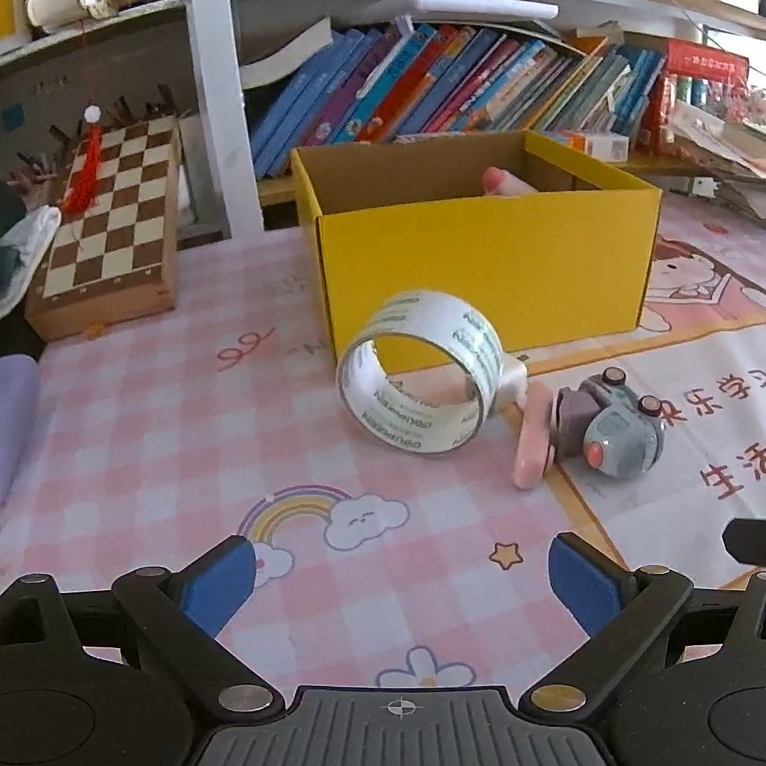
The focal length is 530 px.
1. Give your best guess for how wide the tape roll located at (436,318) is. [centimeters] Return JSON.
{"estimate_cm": 9.2}
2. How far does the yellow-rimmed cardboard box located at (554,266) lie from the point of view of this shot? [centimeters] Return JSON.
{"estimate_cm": 33.4}
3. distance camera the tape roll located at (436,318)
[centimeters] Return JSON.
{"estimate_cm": 25.8}
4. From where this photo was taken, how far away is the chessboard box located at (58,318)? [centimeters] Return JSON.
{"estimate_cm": 41.0}
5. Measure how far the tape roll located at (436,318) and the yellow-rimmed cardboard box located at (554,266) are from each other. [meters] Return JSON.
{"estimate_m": 0.123}
